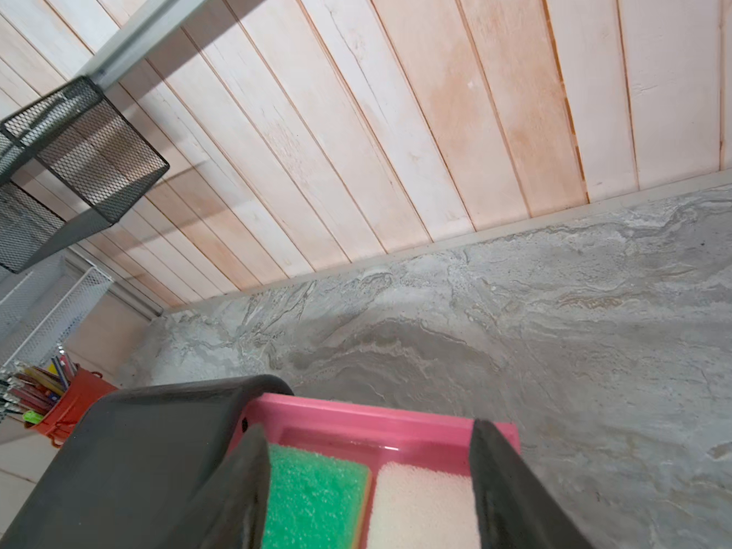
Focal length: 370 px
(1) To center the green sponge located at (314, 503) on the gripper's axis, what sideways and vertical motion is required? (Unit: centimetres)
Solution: The gripper should go 4 centimetres to the left and 13 centimetres down.
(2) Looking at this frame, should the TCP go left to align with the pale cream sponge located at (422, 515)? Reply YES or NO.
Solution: NO
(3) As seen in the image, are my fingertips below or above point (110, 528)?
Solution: The fingertips appear above point (110, 528) in the image.
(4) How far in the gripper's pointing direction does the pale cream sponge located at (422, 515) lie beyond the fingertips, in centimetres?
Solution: 5 centimetres.
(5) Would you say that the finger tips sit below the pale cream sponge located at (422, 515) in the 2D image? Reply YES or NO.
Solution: NO.
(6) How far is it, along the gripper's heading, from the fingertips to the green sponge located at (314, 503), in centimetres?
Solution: About 6 centimetres, forward only.
